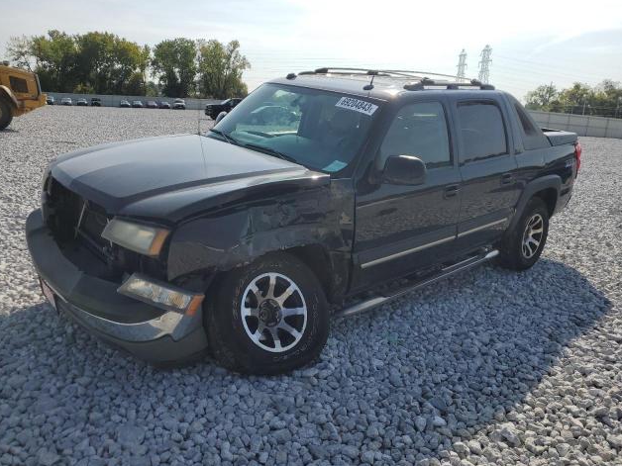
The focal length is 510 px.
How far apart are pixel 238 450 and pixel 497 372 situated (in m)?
1.91

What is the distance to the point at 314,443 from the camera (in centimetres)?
268

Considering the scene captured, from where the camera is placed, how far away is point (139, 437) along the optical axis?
2599 millimetres

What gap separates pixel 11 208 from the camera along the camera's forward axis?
6.44 meters

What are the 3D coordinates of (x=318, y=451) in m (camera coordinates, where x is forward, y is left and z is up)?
(2.63, -0.04, -1.12)

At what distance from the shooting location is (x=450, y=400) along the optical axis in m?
3.16

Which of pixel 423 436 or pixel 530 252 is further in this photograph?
pixel 530 252

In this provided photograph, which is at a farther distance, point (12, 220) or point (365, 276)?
point (12, 220)

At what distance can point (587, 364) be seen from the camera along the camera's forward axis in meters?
3.71

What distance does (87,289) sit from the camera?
9.22 ft

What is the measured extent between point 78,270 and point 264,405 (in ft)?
4.35

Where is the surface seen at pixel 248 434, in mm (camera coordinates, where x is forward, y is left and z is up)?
(2695, 331, -1063)

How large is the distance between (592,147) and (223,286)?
2663cm

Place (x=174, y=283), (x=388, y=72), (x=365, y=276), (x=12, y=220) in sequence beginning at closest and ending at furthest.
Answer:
(x=174, y=283), (x=365, y=276), (x=388, y=72), (x=12, y=220)

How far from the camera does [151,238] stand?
2623 millimetres

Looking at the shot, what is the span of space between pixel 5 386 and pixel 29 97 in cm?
1511

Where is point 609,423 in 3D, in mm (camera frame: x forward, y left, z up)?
(3091, -1803, -1154)

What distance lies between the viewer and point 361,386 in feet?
10.5

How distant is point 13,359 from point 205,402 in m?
1.29

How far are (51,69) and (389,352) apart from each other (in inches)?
3285

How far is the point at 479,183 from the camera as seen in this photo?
14.2 feet

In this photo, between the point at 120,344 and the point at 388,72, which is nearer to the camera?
the point at 120,344

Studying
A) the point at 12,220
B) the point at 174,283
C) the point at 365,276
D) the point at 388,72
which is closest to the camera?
the point at 174,283
